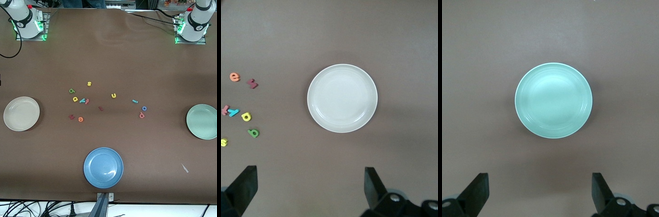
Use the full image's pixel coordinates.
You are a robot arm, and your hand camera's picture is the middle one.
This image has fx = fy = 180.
For the TCP to aim directly at the beige plate at <342, 98>, the required in-plane correction is 68 millimeters right and 33 millimeters up.
Only counting the approach direction, the beige plate at <342, 98> is forward of the fingertip plane by 378 millimeters.
